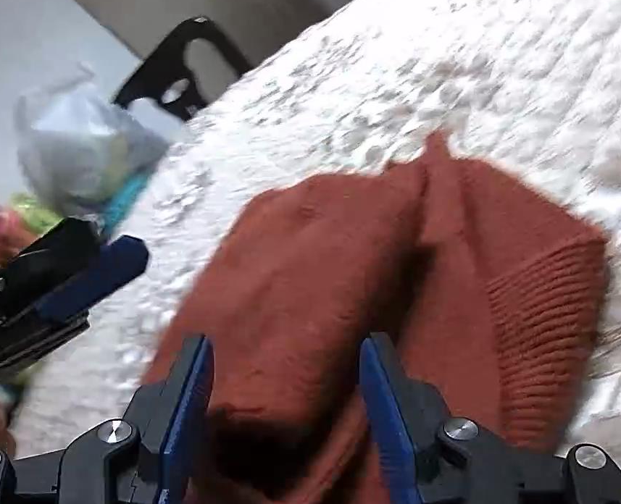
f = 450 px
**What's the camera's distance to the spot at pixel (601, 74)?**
186 mm

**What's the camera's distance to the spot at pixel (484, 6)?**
318 mm

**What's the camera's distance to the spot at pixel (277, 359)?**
153 mm

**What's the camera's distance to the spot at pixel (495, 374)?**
127 mm

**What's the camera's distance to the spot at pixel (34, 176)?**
945 mm

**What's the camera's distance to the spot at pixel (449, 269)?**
162 mm

